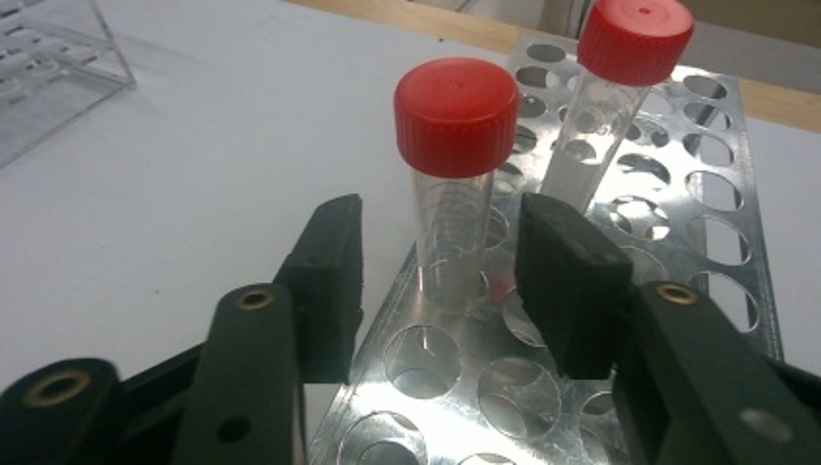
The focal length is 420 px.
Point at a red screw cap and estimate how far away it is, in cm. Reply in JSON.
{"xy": [457, 92], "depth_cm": 6.7}
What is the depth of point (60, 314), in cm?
18.4
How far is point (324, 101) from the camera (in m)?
0.289
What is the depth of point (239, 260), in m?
0.205
